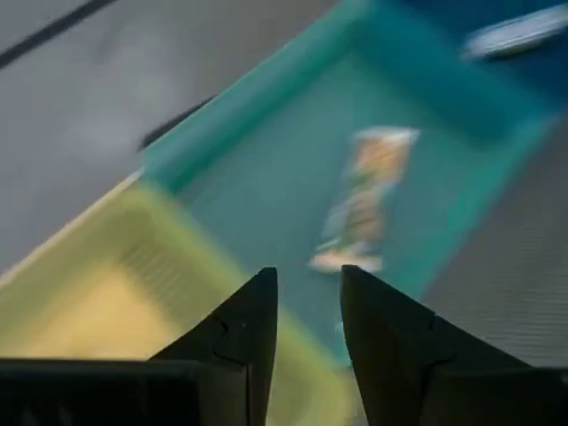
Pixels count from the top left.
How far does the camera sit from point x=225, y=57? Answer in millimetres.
About 1446 millimetres.

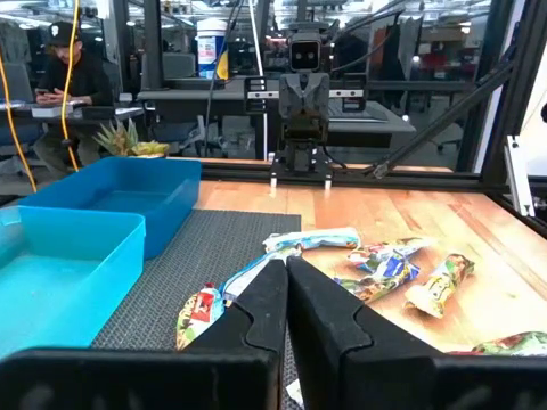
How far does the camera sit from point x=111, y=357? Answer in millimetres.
About 33 millimetres.

